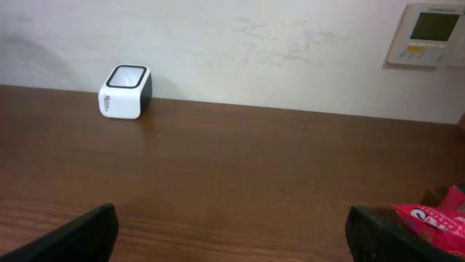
The end effector points straight at the red packet at 437,223 after shifting 9 inches to the right and 5 inches down.
From the lens, the red packet at 437,223 is about 10 inches away.
